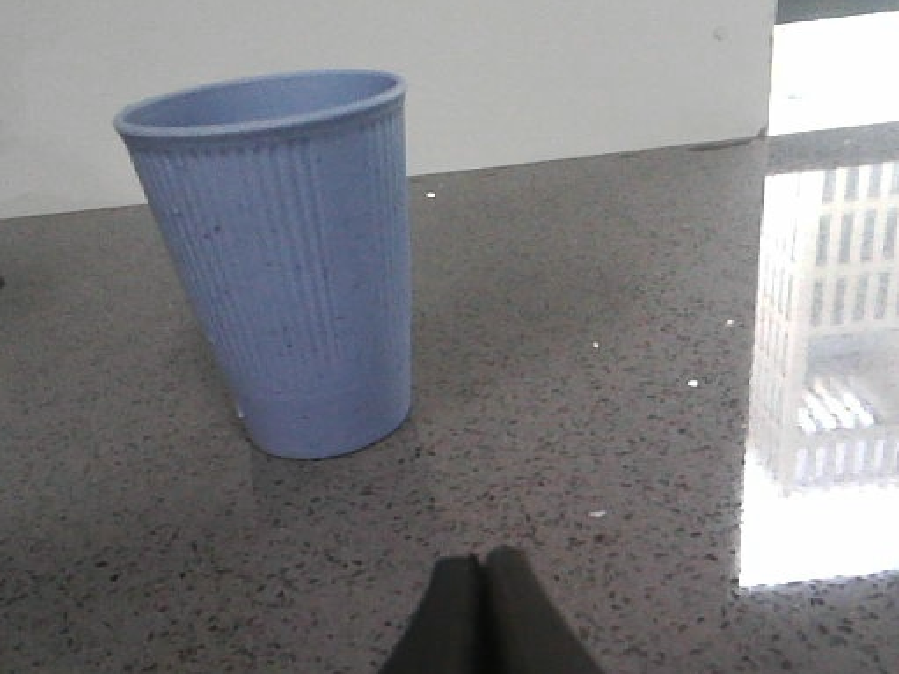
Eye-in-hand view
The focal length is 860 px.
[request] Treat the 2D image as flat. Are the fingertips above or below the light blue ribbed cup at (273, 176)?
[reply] below
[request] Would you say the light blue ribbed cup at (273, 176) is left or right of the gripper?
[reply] left
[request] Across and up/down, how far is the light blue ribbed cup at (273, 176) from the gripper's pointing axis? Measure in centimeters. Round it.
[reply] left: 5, up: 4
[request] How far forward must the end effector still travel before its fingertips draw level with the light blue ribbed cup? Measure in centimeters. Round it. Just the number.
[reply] 13
